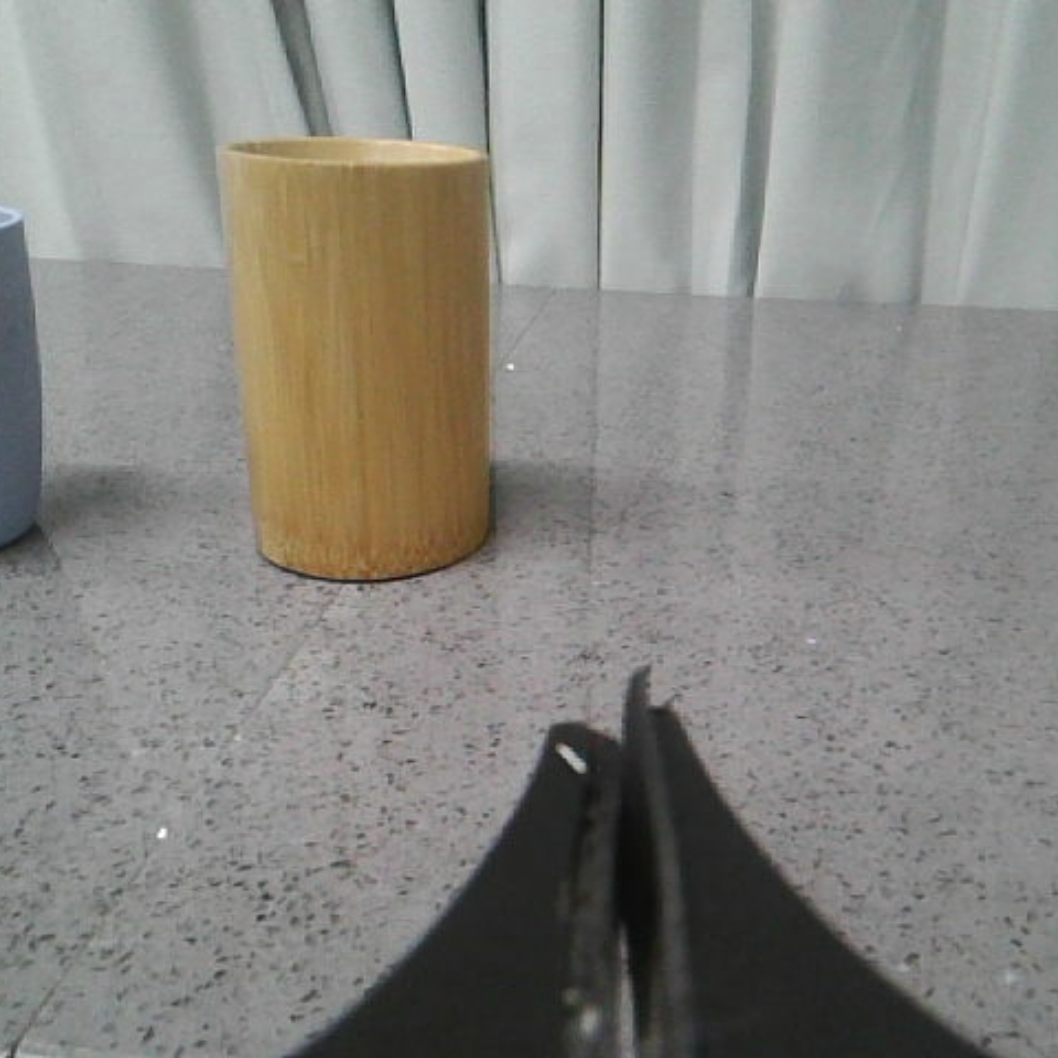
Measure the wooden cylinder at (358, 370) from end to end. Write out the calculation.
Physical size ~ 15.0 cm
Edge pixels: (352, 138), (365, 579)
Size in the image = sqrt((365 - 352)**2 + (579 - 138)**2) = 441 px
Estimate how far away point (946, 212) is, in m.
0.717
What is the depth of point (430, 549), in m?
0.356
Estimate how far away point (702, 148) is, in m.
0.731
